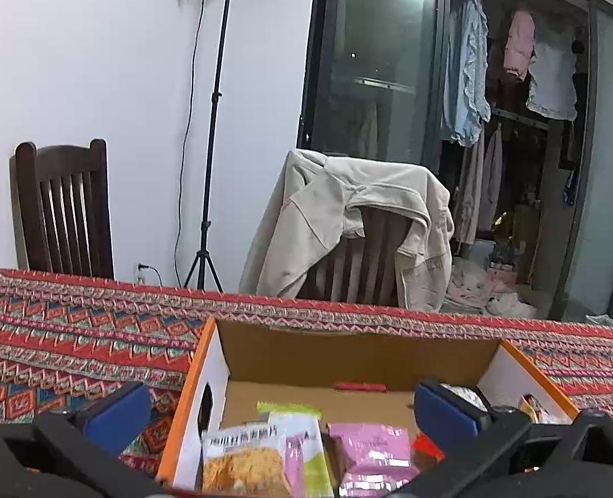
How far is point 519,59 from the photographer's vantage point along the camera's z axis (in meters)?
2.259

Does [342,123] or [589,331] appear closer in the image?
[589,331]

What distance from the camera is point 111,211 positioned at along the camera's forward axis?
116.4 cm

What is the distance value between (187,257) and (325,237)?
880 millimetres

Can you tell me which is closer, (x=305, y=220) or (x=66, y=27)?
(x=66, y=27)

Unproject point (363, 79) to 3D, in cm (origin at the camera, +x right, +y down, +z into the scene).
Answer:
(29.0, -84.9, 194.6)

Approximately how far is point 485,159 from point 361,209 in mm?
2340

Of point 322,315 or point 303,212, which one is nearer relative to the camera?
point 322,315

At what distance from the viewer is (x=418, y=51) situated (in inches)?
75.22

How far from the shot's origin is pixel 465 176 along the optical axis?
3.107 metres

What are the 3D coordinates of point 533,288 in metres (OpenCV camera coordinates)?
(2.111, 0.330, 3.423)

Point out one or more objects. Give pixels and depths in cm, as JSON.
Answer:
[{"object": "worktop", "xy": [36, 323], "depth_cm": 45.4}, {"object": "dark wooden chair", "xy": [64, 206], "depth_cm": 85.5}, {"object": "green-and-white packet", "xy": [306, 439], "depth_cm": 27.9}, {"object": "pink packet", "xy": [375, 454], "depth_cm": 29.6}, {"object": "oat-crisp packet", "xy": [244, 459], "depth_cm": 24.1}, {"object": "cardboard box", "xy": [358, 351], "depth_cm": 41.8}]

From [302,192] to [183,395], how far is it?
36.72 inches

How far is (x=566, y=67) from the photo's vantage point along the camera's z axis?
2482mm

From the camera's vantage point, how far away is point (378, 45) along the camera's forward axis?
6.233 feet

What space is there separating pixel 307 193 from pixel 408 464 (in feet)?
3.066

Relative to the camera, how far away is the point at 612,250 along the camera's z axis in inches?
86.50

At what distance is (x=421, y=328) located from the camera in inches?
24.25
